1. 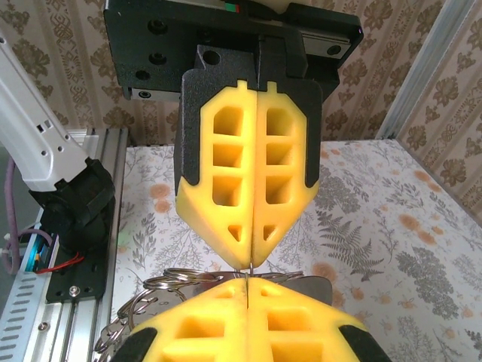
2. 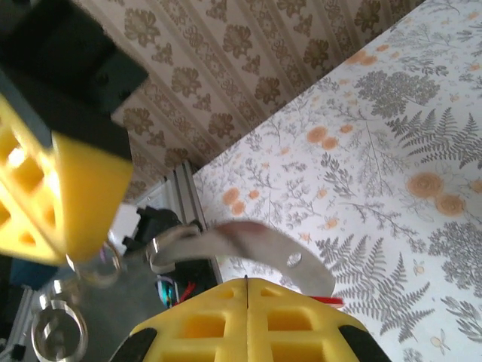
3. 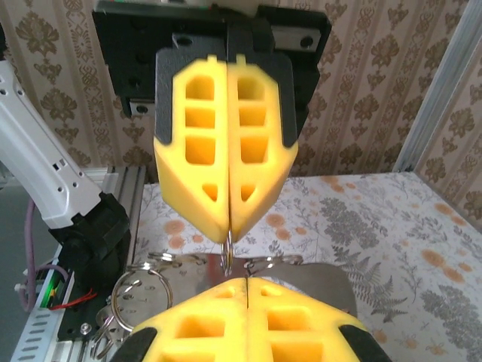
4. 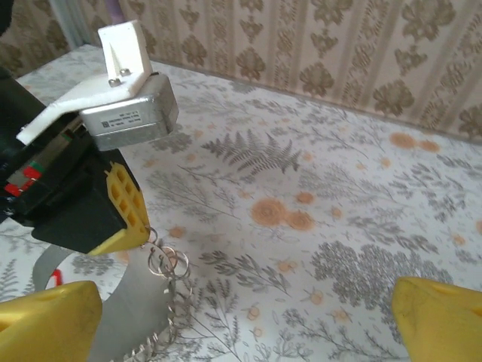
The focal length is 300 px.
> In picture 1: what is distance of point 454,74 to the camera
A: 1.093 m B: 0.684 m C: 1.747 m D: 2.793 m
B
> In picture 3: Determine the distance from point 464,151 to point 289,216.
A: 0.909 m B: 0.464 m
B
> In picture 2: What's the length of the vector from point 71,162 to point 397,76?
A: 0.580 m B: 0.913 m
A
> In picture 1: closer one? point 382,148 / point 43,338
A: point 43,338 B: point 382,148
A
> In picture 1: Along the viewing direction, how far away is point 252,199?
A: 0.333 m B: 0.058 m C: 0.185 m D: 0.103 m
D
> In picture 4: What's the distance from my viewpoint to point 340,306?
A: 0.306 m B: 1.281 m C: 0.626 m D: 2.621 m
A
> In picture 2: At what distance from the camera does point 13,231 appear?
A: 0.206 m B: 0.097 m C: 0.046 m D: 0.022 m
B
